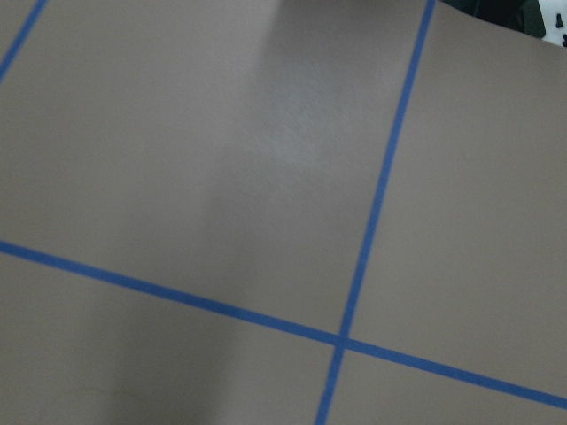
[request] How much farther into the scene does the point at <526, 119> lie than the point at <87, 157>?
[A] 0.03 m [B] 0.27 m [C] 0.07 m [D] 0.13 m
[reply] C
